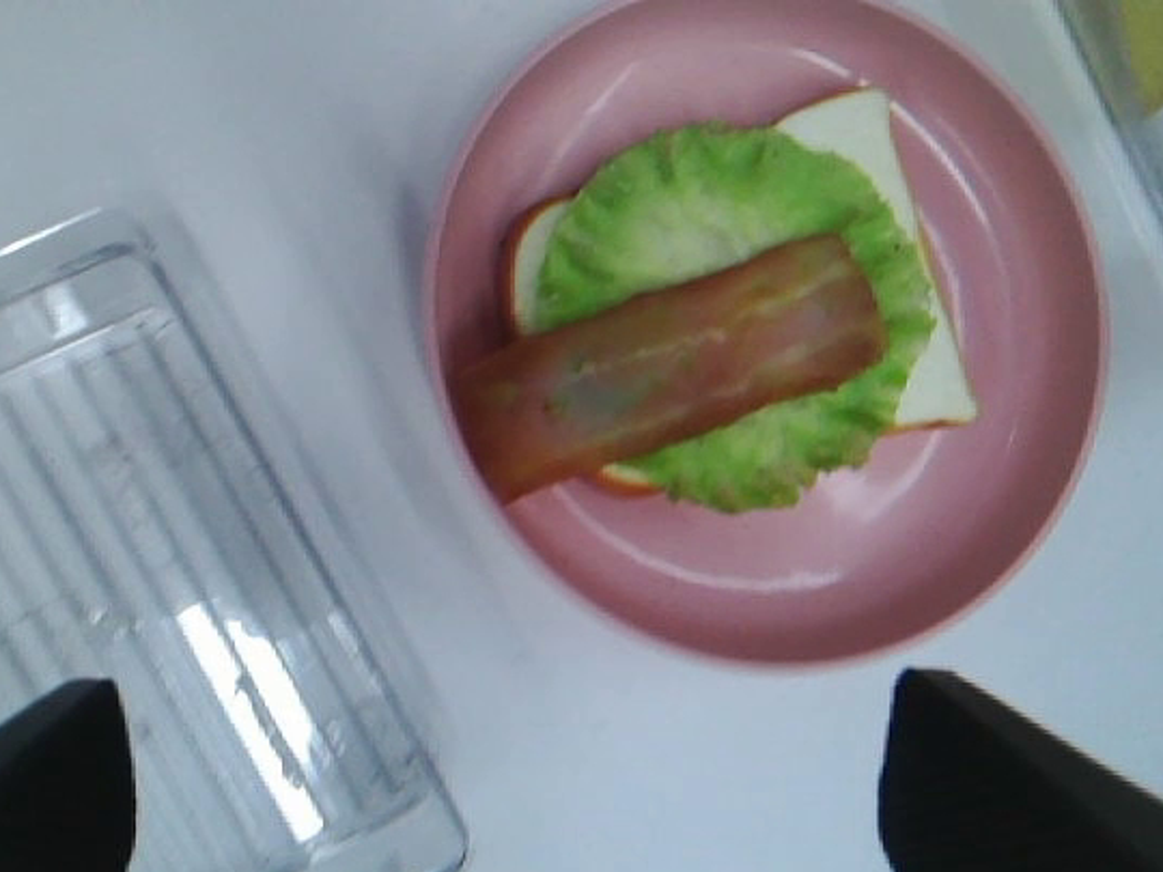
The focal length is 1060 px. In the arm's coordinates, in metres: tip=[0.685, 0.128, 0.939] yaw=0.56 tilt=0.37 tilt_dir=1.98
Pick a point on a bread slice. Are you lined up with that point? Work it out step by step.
Bread slice: at (847, 123)
Spot straight below the gripper: (450, 572)
Gap right in the image: about 0.116 m
Gap up in the image: about 0.138 m
Image right, in the arm's axes = (cos(yaw), sin(yaw)) = (cos(0.56), sin(0.56)) = (0.847, 0.531)
Image up, in the arm's axes = (-sin(yaw), cos(yaw)) = (-0.531, 0.847)
Move = gap right * image right + gap up * image up = 0.116 * (0.847, 0.531) + 0.138 * (-0.531, 0.847) = (0.025, 0.178) m
Target = tip + move = (0.685, 0.128) + (0.025, 0.178) = (0.710, 0.306) m
Distance to move = sqrt(0.025^2 + 0.178^2) = 0.180 m
Lined up (within 0.02 m)? 0.180 >= 0.02, so no
